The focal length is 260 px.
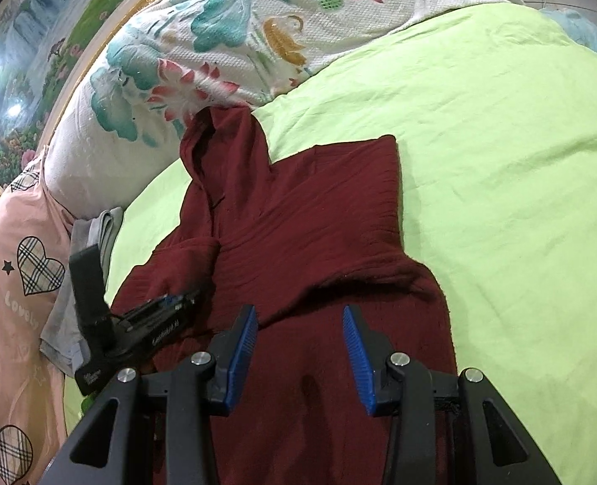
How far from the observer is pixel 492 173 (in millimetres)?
157

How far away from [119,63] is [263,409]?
2.140ft

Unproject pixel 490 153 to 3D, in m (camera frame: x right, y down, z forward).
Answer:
(0.167, -0.077, 0.166)

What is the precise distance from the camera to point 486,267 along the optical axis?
13.2 cm

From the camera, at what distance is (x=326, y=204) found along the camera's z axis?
0.247 m

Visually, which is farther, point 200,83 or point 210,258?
point 200,83

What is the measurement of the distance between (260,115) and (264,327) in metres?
0.417

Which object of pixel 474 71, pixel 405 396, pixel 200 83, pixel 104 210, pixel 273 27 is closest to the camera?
pixel 405 396

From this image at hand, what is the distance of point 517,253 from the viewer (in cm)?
12.1

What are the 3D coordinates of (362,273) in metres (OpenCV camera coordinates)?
(0.041, 0.020, 0.159)

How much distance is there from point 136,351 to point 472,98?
40.0 centimetres

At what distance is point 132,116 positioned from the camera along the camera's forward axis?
446 millimetres

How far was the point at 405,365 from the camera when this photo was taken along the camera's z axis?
6.9 cm

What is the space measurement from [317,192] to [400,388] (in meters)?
0.225

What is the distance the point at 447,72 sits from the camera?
24.6 cm

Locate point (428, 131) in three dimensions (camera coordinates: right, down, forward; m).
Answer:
(0.134, -0.114, 0.221)

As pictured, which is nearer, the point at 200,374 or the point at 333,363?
the point at 200,374

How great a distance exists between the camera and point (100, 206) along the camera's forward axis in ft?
2.027

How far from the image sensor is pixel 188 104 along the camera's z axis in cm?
46.1

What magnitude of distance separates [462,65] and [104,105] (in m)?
0.709

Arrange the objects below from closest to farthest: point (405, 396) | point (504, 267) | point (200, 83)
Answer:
point (405, 396) → point (504, 267) → point (200, 83)

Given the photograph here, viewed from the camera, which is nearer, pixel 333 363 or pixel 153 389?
pixel 153 389

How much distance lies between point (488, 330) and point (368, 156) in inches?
7.58
